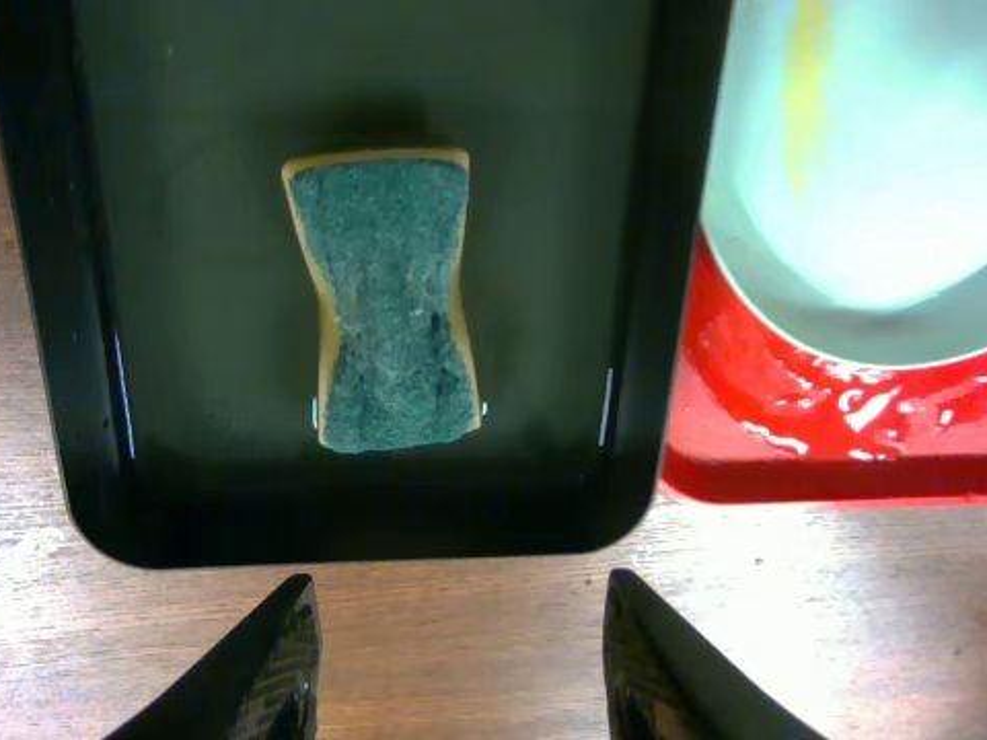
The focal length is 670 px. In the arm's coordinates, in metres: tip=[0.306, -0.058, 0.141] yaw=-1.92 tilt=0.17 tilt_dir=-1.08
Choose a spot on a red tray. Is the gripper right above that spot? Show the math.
Red tray: pixel (876, 445)
Going straight down, the gripper lands at: (421, 350)
Gap right in the picture ≈ 0.193 m
Gap up in the picture ≈ -0.056 m
Picture right, in the arm's axes = (cos(yaw), sin(yaw)) = (cos(-1.92), sin(-1.92)) = (-0.342, -0.940)
Picture up, in the arm's axes = (-sin(yaw), cos(yaw)) = (0.940, -0.342)
Move = gap right × picture right + gap up × picture up = 0.193 × (-0.342, -0.940) + (-0.056) × (0.940, -0.342) = (-0.119, -0.162) m
Goal = tip + move = (0.306, -0.058) + (-0.119, -0.162) = (0.187, -0.220) m
Length of the move = √((-0.119)² + (-0.162)²) = 0.201 m
Lined up (within 0.02 m)? 0.201 ≥ 0.02, so no
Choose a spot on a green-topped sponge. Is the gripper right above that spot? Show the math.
Green-topped sponge: pixel (393, 303)
Going straight down, the gripper lands at: (421, 350)
Gap right in the picture ≈ -0.008 m
Gap up in the picture ≈ 0.016 m
Picture right, in the arm's axes = (cos(yaw), sin(yaw)) = (cos(-1.92), sin(-1.92)) = (-0.342, -0.940)
Picture up, in the arm's axes = (-sin(yaw), cos(yaw)) = (0.940, -0.342)
Move = gap right × picture right + gap up × picture up = -0.008 × (-0.342, -0.940) + 0.016 × (0.940, -0.342) = (0.018, 0.002) m
Goal = tip + move = (0.306, -0.058) + (0.018, 0.002) = (0.324, -0.056) m
Length of the move = √(0.018² + 0.002²) = 0.018 m
Lined up (within 0.02 m)? 0.018 < 0.02, so yes
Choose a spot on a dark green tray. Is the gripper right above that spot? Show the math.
Dark green tray: pixel (52, 412)
Going straight down, the gripper lands at: (421, 350)
Gap right in the picture ≈ -0.106 m
Gap up in the picture ≈ -0.011 m
Picture right, in the arm's axes = (cos(yaw), sin(yaw)) = (cos(-1.92), sin(-1.92)) = (-0.342, -0.940)
Picture up, in the arm's axes = (-sin(yaw), cos(yaw)) = (0.940, -0.342)
Move = gap right × picture right + gap up × picture up = -0.106 × (-0.342, -0.940) + (-0.011) × (0.940, -0.342) = (0.026, 0.103) m
Goal = tip + move = (0.306, -0.058) + (0.026, 0.103) = (0.332, 0.045) m
Length of the move = √(0.026² + 0.103²) = 0.106 m
Lined up (within 0.02 m)? 0.106 ≥ 0.02, so no
